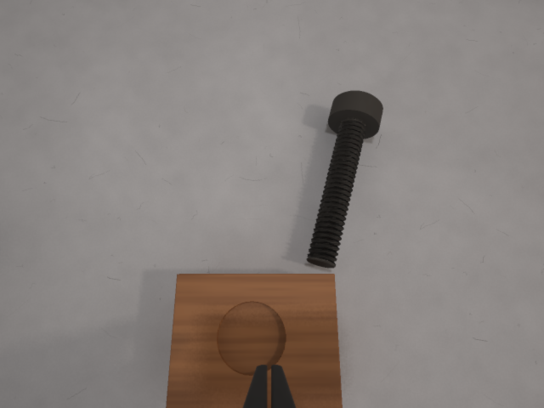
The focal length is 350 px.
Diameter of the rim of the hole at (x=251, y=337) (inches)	1.2
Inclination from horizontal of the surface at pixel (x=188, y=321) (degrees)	0
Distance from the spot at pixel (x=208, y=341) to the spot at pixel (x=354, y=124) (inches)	5.4
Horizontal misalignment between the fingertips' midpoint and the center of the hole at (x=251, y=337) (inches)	0.4
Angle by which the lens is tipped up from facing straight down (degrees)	19
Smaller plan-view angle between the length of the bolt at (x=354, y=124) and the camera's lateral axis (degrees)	74
